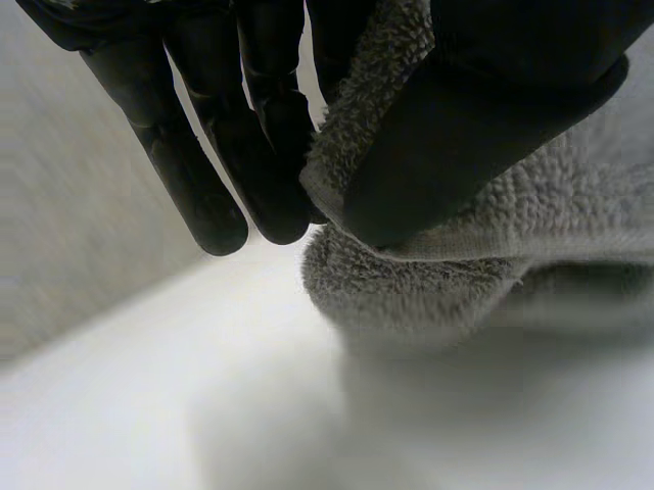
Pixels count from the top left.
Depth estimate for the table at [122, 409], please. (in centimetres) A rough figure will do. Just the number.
38
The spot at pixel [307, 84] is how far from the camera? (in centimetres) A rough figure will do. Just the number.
66
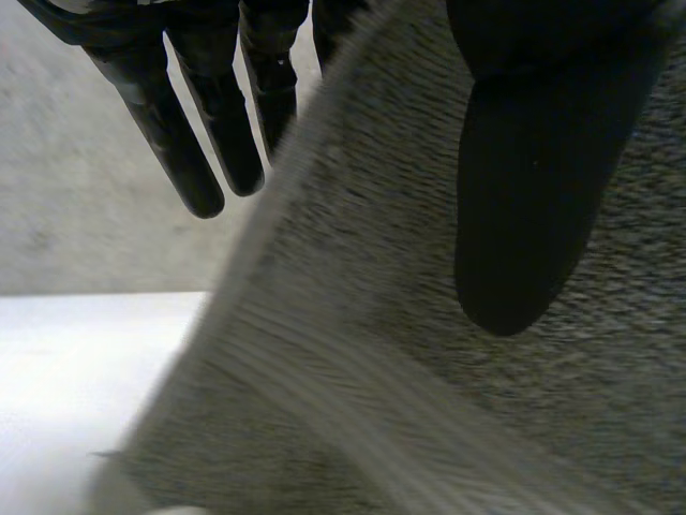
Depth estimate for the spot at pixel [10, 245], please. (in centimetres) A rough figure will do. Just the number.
51
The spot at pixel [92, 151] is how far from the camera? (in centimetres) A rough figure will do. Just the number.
57
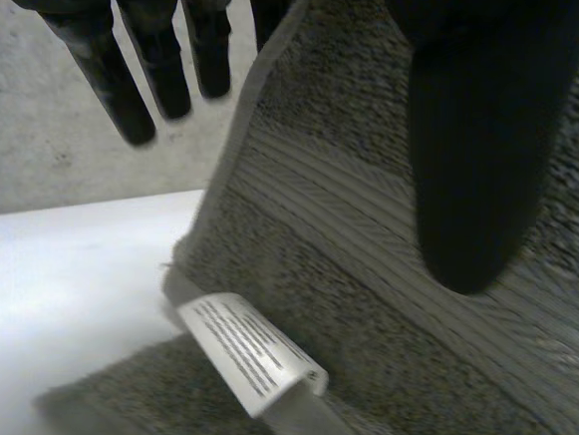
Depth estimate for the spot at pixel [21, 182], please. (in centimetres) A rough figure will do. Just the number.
54
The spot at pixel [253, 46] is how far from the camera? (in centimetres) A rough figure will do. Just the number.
81
